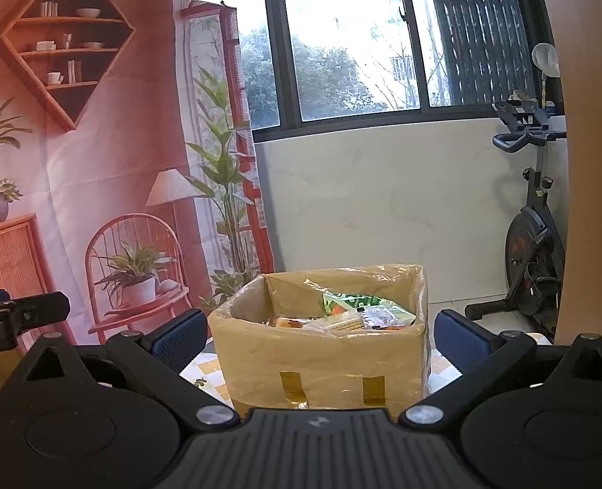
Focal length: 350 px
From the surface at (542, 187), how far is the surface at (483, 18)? 3.6 feet
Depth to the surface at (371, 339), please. 1.3 feet
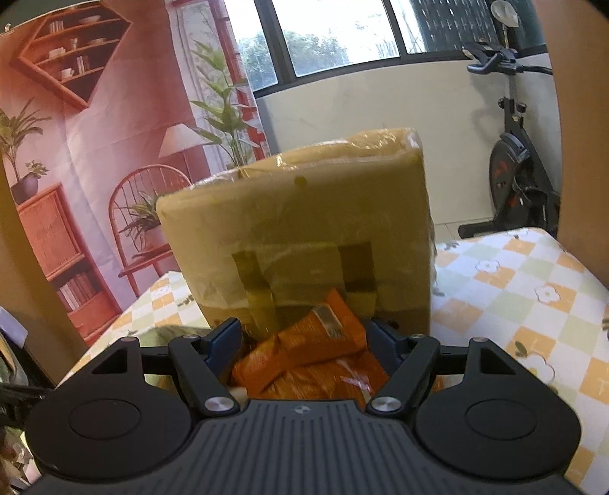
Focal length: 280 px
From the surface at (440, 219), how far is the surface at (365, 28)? 4.2 feet
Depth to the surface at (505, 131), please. 3.3 feet
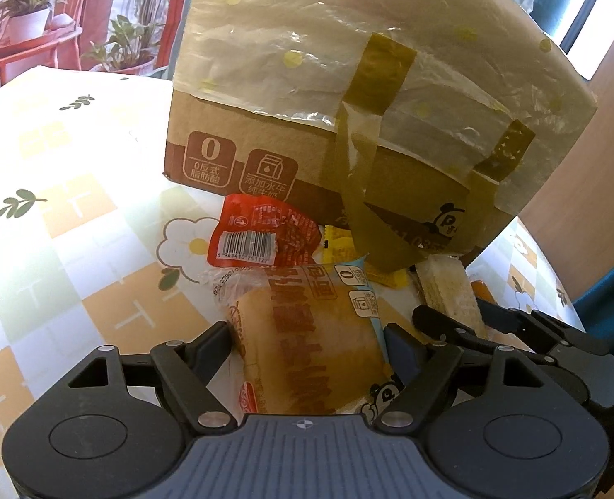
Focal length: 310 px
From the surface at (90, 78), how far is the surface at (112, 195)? 0.8 feet
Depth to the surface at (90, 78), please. 1.0 feet
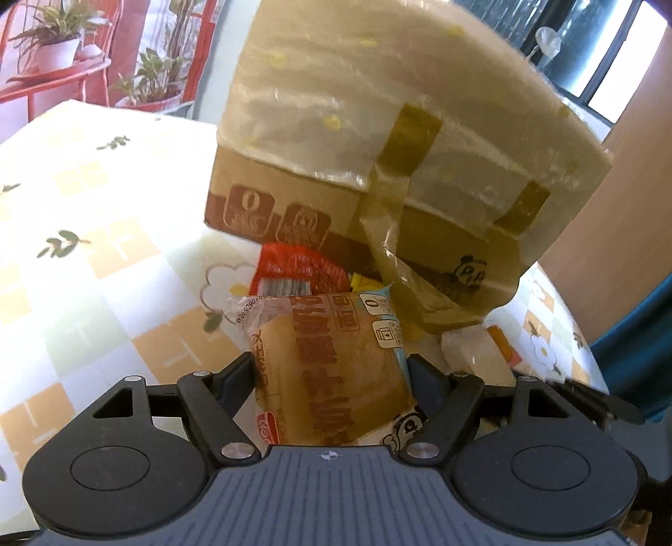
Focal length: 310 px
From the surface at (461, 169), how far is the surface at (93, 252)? 0.9 feet
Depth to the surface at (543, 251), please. 0.8 feet
